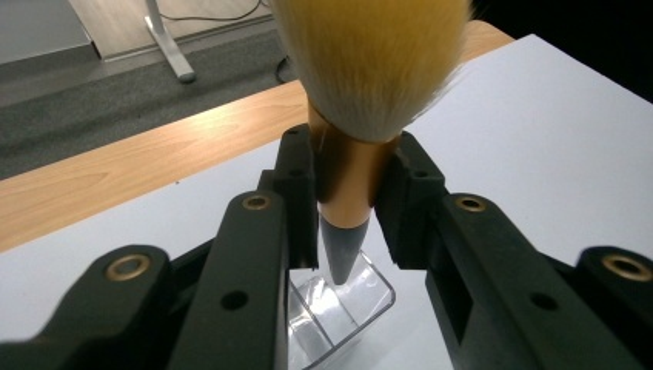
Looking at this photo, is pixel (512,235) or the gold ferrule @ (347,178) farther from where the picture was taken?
the gold ferrule @ (347,178)
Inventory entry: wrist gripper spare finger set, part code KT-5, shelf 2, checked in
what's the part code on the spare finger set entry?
The part code is KT-5.
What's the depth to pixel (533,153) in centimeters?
approx. 38.7 cm
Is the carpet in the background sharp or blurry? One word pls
Blurry
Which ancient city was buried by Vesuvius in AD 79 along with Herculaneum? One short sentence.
Pompeii was buried by the eruption.
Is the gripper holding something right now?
Yes, a brush.
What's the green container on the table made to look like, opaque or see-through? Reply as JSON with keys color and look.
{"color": "clear, not green", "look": "see-through"}
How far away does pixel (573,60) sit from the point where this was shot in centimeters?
approx. 51.0 cm
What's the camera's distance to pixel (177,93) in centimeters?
approx. 132.7 cm
